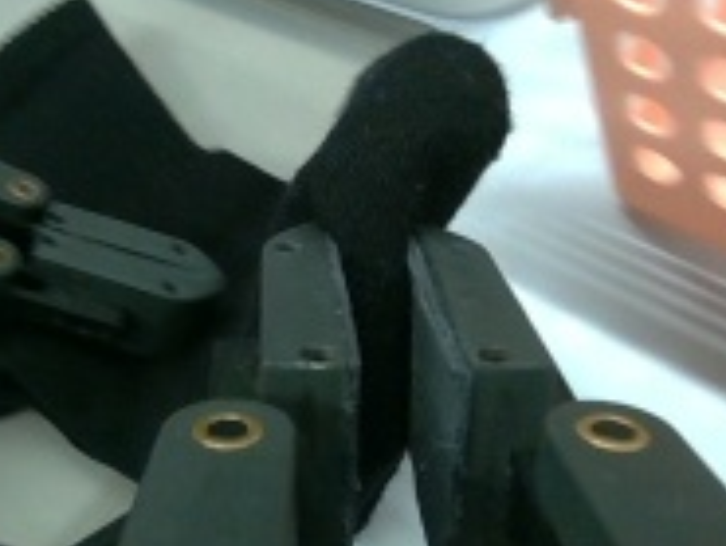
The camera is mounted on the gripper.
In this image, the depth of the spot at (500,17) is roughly 9.5 inches.
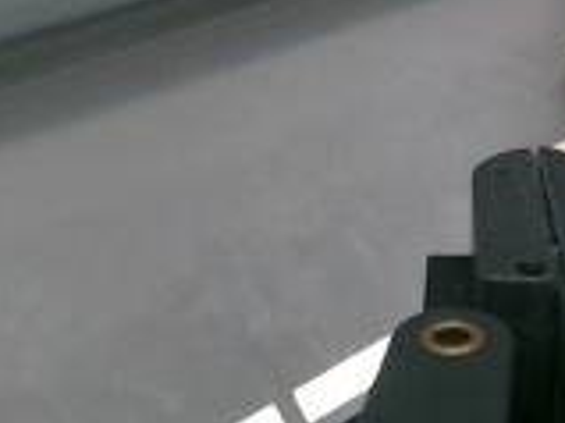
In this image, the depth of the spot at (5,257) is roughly 5.8 inches.
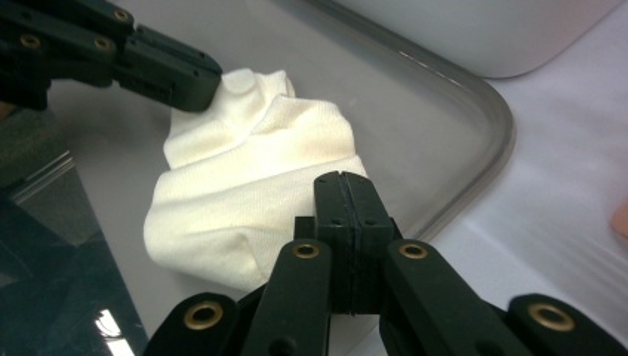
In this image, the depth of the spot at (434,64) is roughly 6.3 inches.
